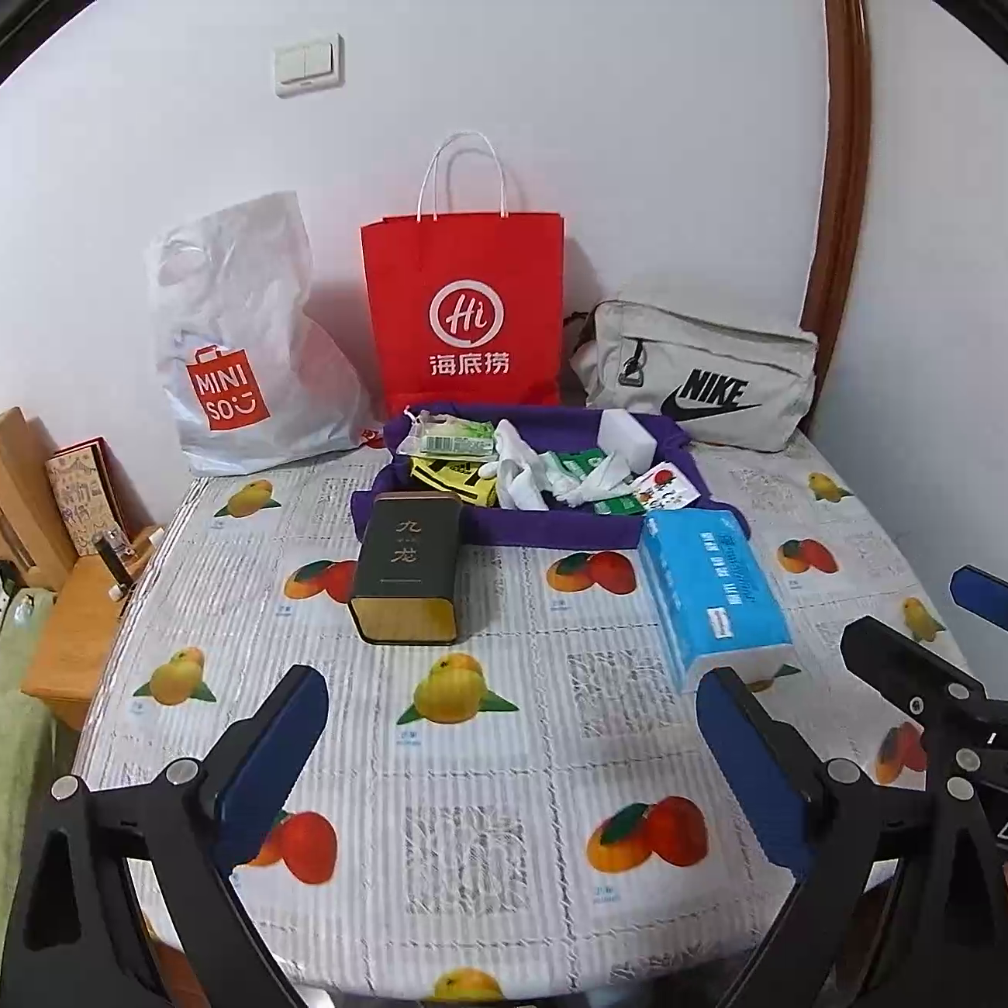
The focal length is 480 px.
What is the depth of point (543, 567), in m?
0.44
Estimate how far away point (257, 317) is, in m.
0.40
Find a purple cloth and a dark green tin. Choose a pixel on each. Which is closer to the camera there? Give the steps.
Purple cloth: pixel (567, 532), depth ≈ 44.4 cm
Dark green tin: pixel (412, 567), depth ≈ 35.2 cm
Compare the depths: 35.2 < 44.4
Closer to the camera: dark green tin
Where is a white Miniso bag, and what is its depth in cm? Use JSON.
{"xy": [242, 350], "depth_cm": 40.6}
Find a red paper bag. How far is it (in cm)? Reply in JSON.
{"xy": [467, 311], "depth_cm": 50.4}
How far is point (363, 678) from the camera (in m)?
0.35
